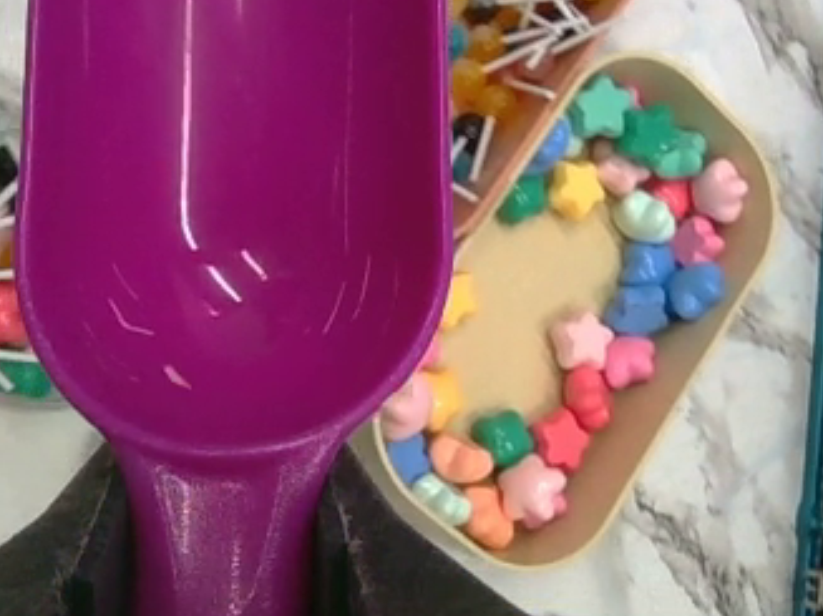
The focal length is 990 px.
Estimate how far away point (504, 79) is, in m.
0.364
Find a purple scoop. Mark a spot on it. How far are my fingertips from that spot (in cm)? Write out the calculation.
Where the fingertips would meet: at (240, 458), depth ≈ 14.9 cm
Purple scoop: at (235, 207), depth ≈ 14.8 cm
Ahead = object depth - fingertip depth = 14.8 - 14.9 = -0.1 cm
Right of the fingertips ≈ -0.1 cm
Down from the fingertips ≈ -3.8 cm
Straight-line distance = √(ahead² + right² + down²) = √((-0.1)² + (-0.1)² + (-3.8)²) = 3.8 cm
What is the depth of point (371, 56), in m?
0.145
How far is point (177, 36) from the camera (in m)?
0.149
